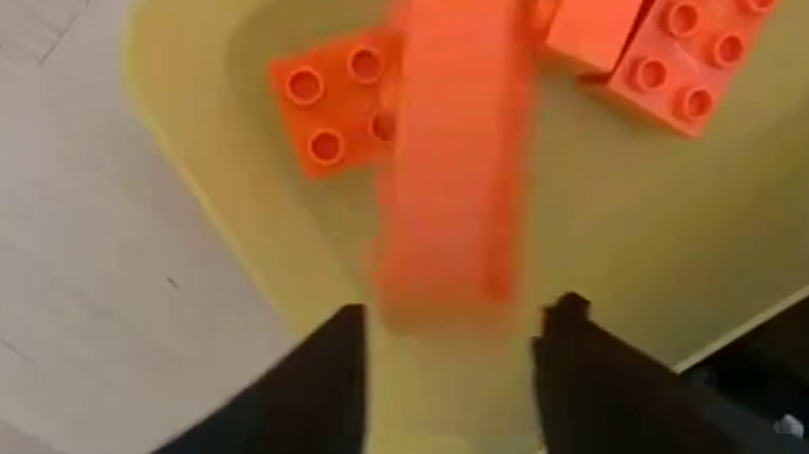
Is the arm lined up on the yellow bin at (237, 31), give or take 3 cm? No.
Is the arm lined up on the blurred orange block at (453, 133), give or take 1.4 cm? No.
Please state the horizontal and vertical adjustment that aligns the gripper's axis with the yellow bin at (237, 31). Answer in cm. 5.2 cm left, 4.0 cm up.
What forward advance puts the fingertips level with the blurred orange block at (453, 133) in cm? Approx. 3.1 cm.
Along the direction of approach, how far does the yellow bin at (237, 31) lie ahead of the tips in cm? Approx. 9.5 cm.
